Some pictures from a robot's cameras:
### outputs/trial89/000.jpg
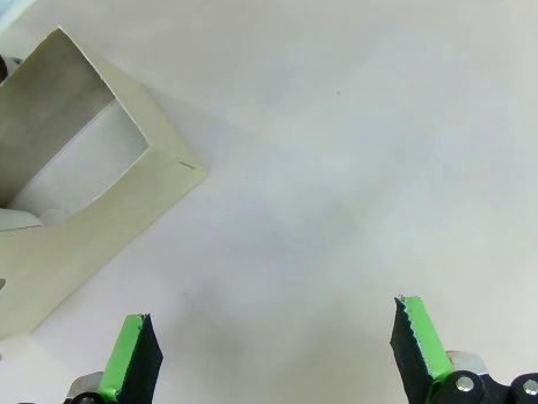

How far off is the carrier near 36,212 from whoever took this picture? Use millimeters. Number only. 268
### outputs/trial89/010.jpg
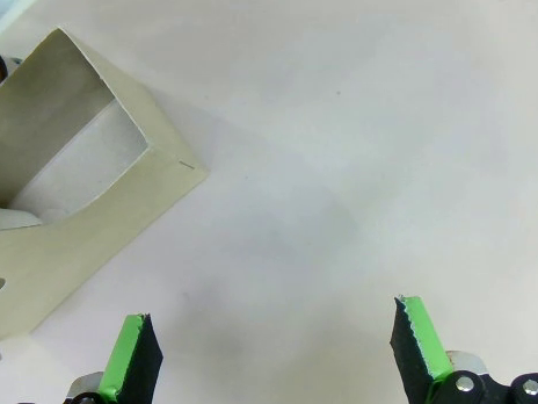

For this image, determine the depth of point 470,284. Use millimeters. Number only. 227
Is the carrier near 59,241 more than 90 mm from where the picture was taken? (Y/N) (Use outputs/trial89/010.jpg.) Y
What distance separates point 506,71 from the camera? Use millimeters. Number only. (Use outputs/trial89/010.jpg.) 233
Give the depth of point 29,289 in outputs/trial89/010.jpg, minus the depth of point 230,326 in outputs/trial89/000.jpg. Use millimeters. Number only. -42
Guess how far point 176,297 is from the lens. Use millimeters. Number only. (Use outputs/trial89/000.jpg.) 250
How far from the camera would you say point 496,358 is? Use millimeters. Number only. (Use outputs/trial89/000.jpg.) 221
